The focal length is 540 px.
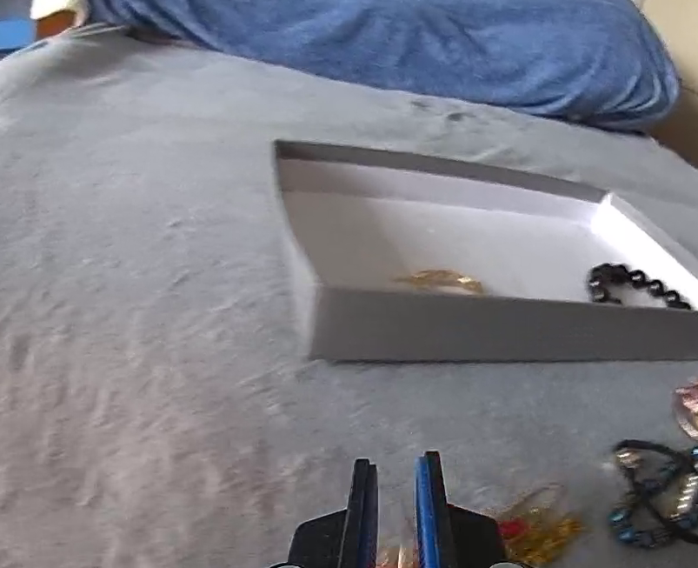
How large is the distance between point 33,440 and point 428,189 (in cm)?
31.7

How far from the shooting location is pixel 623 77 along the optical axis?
0.989 m

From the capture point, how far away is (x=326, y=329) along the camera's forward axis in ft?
0.683

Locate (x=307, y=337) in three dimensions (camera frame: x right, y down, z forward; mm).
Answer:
(-17, 21, 212)

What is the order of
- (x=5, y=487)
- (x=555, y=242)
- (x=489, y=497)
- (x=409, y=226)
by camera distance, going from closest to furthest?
(x=5, y=487) → (x=489, y=497) → (x=409, y=226) → (x=555, y=242)

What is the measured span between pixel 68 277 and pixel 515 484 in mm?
223

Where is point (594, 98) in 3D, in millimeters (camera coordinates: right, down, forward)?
(507, -407, 1008)

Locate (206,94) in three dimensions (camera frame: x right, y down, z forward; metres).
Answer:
(-0.175, -0.231, 0.608)

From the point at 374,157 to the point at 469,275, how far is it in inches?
4.65

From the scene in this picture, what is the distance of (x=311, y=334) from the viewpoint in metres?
0.209

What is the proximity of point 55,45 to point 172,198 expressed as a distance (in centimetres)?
50.9

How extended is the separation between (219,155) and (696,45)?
1914mm

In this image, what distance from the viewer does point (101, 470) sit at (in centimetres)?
15.3

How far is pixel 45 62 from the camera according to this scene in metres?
0.559

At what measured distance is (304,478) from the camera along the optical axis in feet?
0.549

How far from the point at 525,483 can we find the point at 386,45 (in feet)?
3.169

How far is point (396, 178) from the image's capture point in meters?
0.385

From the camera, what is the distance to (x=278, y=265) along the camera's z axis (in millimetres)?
285

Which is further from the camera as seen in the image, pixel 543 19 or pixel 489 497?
pixel 543 19

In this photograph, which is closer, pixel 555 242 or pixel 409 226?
pixel 409 226

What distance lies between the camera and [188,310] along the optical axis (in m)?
0.237

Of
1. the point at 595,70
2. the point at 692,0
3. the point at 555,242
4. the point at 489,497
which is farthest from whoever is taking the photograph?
the point at 692,0

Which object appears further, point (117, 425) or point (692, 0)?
point (692, 0)
